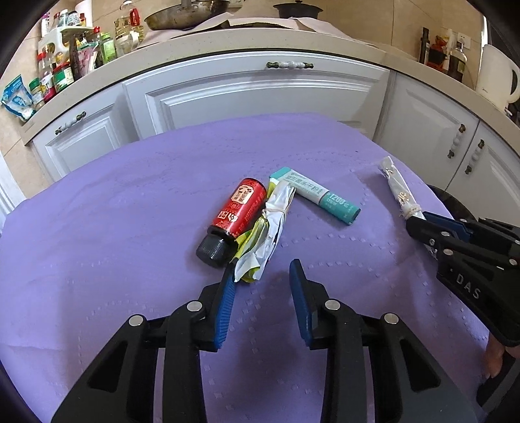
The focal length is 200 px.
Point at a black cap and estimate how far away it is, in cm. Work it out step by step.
Location: (214, 250)
Edge pixels: (209, 265), (222, 238)
Size in pixels = √((222 − 209)² + (265 − 238)²) = 30 px
True size ≈ 2.0 cm
Depth = focal length × true size ÷ size in pixels = 200 × 2.0 ÷ 30 = 13.3 cm
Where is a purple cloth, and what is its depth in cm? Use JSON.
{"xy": [101, 249], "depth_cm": 13.6}
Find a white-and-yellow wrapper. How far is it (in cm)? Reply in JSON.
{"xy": [259, 243], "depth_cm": 11.6}
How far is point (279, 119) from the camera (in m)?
0.277
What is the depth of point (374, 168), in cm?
20.0
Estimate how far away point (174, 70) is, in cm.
30.9
